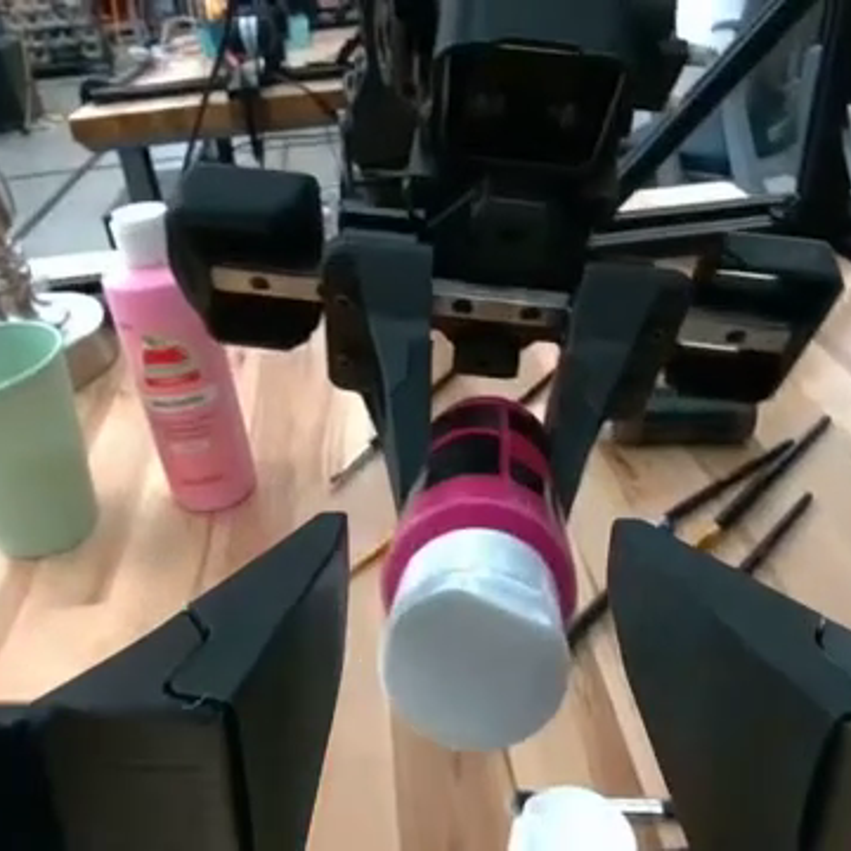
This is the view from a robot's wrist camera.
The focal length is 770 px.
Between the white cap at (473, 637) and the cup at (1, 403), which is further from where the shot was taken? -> the cup
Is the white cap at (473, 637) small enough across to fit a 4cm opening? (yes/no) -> yes
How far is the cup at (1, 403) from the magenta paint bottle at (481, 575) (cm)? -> 31.8cm
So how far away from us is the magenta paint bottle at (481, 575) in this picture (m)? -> 0.106m
